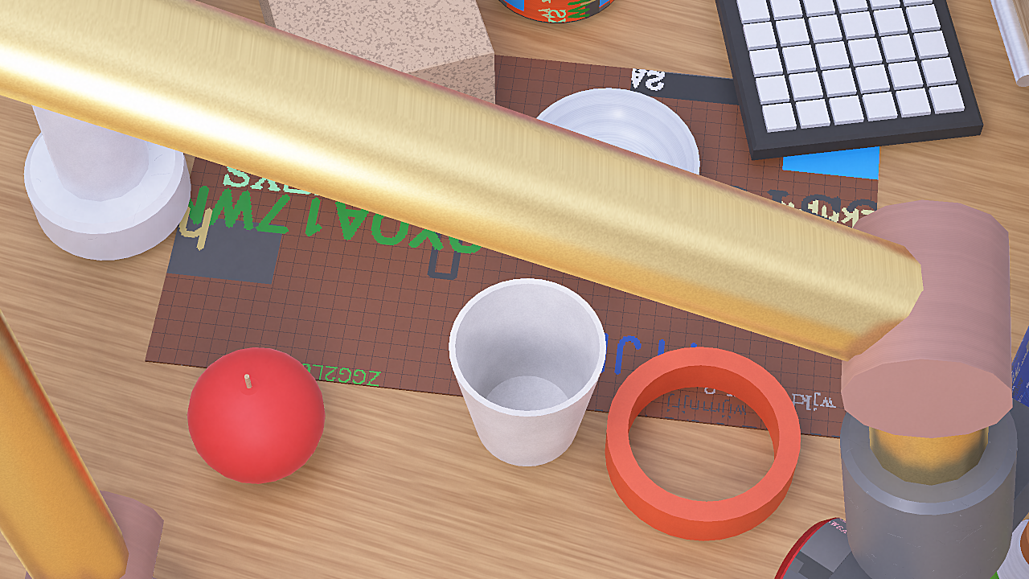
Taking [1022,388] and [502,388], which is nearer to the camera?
[1022,388]

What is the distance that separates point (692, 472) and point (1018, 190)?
0.832 ft

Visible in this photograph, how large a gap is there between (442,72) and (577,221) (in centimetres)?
49.5

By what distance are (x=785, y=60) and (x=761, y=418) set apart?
0.220m

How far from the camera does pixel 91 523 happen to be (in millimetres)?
806

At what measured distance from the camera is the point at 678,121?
3.624ft

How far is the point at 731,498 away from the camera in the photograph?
0.990 metres

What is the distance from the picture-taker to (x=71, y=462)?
30.44 inches

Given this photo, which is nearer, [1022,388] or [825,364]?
[1022,388]

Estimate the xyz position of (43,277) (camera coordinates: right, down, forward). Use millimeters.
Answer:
(-254, -6, 1084)

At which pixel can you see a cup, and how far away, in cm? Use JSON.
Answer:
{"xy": [526, 367], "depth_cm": 104.1}

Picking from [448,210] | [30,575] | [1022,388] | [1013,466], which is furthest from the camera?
[1022,388]

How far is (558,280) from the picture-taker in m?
1.081

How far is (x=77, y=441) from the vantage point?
1.035m

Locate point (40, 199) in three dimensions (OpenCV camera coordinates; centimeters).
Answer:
(-25.1, -4.8, 106.6)

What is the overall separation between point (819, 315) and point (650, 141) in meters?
0.508

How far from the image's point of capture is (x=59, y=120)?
1.003 metres

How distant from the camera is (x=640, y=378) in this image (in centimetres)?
102.4
